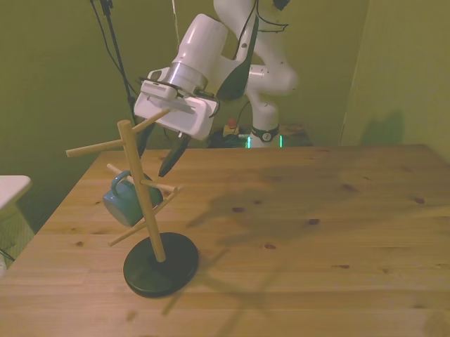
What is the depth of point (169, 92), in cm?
56.5
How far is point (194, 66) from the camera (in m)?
0.553
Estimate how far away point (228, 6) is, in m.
0.699
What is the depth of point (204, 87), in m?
0.583
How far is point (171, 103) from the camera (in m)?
0.578
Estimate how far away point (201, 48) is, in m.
0.553
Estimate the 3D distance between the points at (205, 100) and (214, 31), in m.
0.149
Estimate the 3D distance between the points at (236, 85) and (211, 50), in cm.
10.9
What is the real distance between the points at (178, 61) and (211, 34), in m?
0.086
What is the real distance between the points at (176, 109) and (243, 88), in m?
0.189
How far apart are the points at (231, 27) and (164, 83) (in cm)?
29.7
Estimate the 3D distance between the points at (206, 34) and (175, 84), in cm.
11.9
